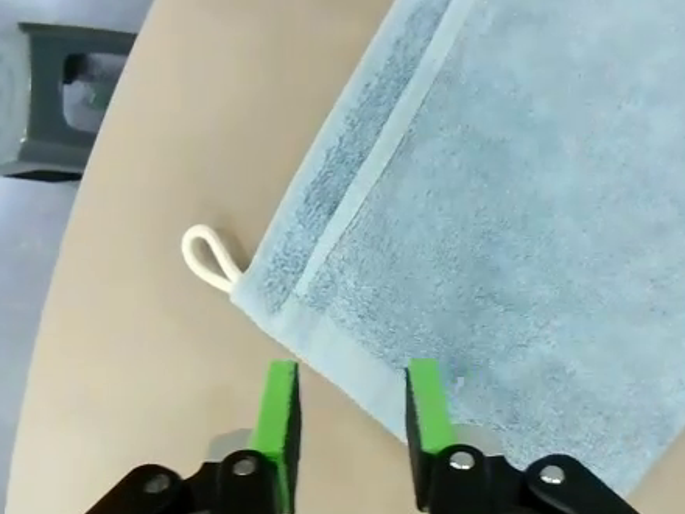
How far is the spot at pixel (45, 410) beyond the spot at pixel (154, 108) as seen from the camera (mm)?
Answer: 47 millimetres
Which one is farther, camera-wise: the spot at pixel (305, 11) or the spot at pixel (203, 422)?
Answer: The spot at pixel (203, 422)
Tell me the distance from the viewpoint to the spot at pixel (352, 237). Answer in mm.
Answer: 216 millimetres
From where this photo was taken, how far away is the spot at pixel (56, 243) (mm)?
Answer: 1382 millimetres
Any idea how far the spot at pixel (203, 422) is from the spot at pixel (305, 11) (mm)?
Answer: 185 millimetres
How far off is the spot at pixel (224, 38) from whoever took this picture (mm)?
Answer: 223 millimetres
